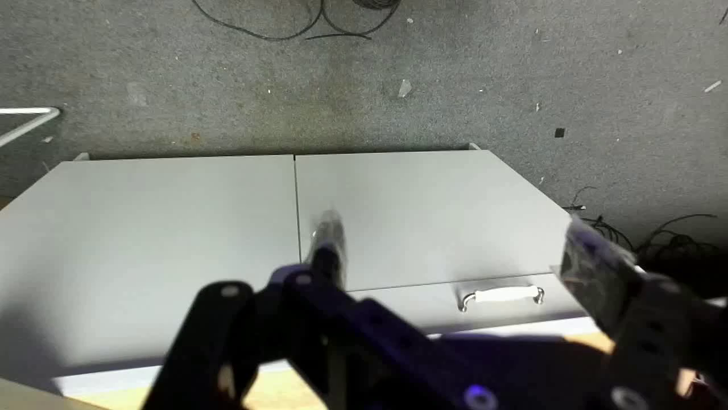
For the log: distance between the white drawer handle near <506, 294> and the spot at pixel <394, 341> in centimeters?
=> 56.9 cm
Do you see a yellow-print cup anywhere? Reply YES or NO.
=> NO
